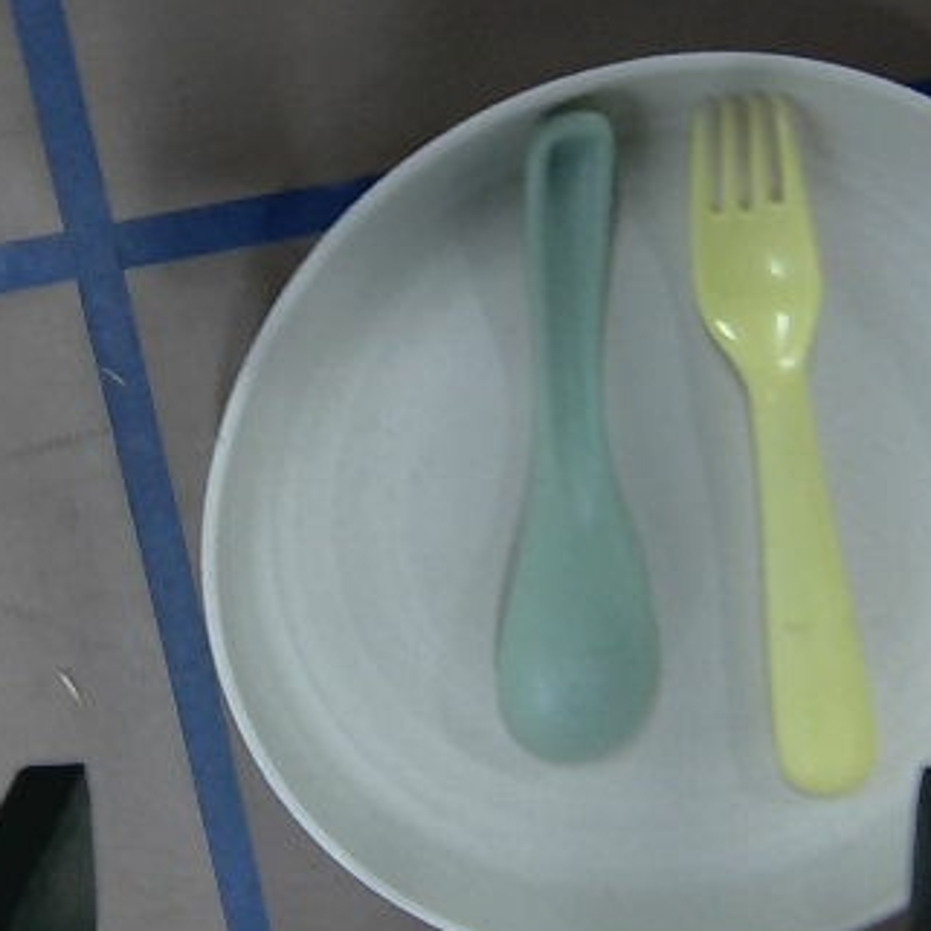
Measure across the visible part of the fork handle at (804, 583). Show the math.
True size ≈ 1.5 cm
Opposite edges: (765, 587), (846, 579)
Size in pixels = √((846 - 765)² + (587 - 579)²) = 81 px
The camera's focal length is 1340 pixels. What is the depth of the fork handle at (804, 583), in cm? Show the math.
Depth = focal length × true size / size in pixels = 1340 × 1.5 / 81 = 24.8 cm
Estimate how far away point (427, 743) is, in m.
0.274
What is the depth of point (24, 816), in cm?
13.4
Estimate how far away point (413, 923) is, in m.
0.298
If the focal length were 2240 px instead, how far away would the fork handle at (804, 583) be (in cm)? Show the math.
Depth = focal length × true size / size in pixels = 2240 × 1.5 / 81 = 41.5 cm
